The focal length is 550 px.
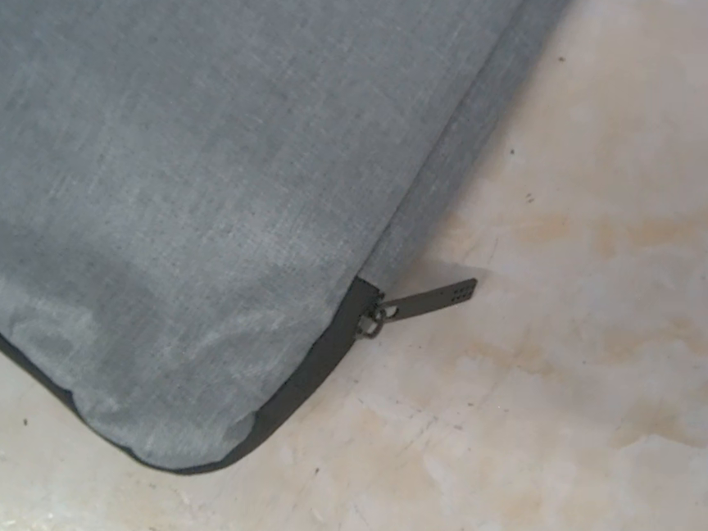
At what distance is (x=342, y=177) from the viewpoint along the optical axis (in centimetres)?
16.3

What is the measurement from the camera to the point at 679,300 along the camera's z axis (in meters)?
0.164

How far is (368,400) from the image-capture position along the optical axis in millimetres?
172

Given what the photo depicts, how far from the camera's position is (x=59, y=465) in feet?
0.595

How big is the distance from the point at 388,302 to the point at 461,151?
0.161ft

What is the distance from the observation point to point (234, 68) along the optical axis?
0.519ft

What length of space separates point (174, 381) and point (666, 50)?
0.581 ft

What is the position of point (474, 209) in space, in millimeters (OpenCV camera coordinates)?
(39, -16, 172)

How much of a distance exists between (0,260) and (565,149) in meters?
0.169

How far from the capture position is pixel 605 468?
163 mm

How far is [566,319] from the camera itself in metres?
0.167

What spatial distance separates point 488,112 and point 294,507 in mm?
130

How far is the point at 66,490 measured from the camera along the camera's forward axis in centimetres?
18.1

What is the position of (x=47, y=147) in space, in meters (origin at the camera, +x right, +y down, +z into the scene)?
(-0.084, -0.030, 0.159)

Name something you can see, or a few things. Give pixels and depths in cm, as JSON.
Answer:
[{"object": "bag", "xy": [164, 62], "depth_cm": 15.8}]
